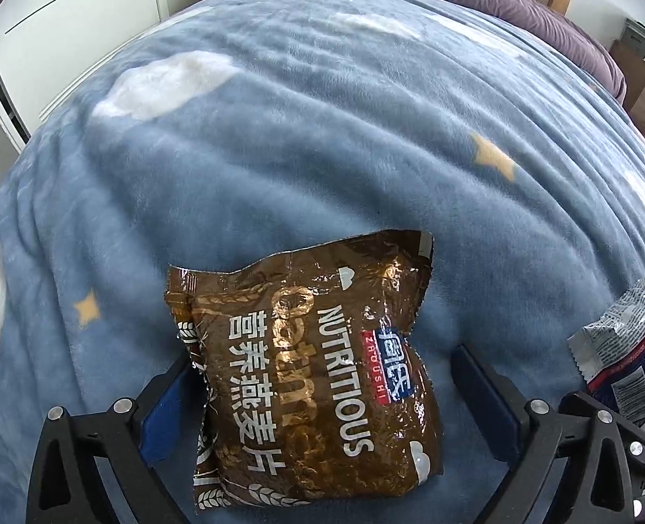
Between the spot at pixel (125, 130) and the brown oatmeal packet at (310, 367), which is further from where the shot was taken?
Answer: the spot at pixel (125, 130)
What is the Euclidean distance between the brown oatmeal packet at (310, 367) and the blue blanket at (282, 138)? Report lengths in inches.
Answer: 4.2 in
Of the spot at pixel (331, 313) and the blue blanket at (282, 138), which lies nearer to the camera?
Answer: the spot at pixel (331, 313)
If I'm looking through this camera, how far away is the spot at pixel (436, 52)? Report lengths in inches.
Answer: 7.9 in
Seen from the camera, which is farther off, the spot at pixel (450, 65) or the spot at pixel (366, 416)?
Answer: the spot at pixel (450, 65)
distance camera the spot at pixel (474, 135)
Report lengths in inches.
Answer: 5.3 in
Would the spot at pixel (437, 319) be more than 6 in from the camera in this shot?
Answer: no
